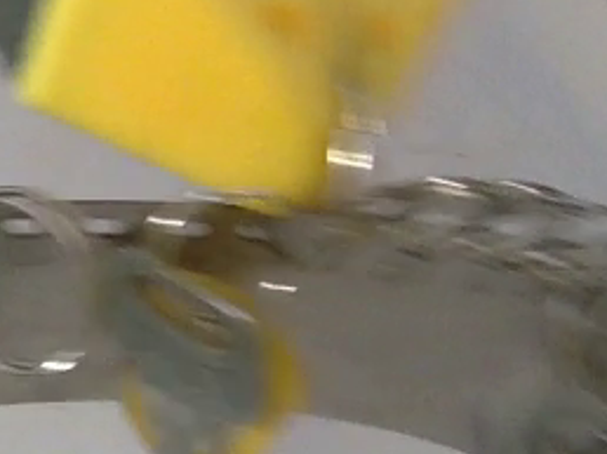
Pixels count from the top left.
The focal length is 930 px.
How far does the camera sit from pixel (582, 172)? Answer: 0.692m.
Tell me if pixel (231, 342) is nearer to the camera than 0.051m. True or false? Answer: False.
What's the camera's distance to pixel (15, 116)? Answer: 0.591m.
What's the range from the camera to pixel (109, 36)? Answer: 0.097m.
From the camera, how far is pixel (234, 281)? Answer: 0.106m.
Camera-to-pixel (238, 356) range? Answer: 0.110m.
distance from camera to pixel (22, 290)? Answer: 0.105m.
